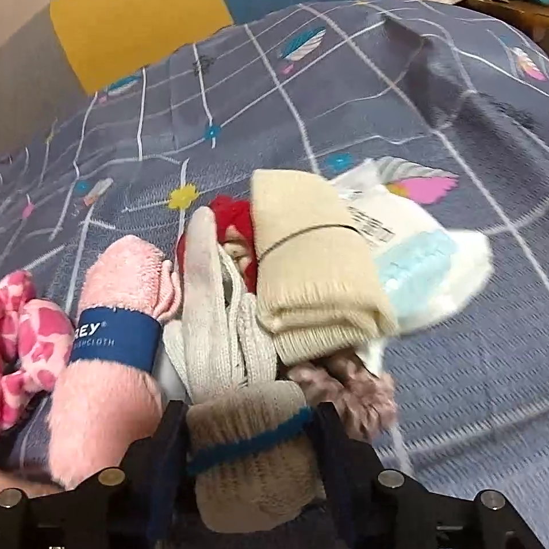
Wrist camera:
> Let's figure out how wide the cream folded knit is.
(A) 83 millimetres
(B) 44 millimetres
(B) 44 millimetres
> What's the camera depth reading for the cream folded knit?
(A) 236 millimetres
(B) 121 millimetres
(B) 121 millimetres
